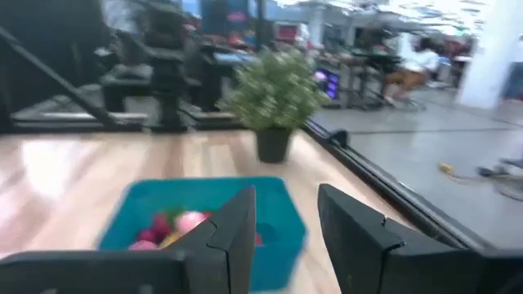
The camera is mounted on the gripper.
Prompt: Starting from the current fingertip position, how should the arm move in the gripper frame to reach the small round pink toy fruit at (189, 219), in cm?
Response: 9.2 cm to the left, 12.2 cm down, 15.3 cm forward.

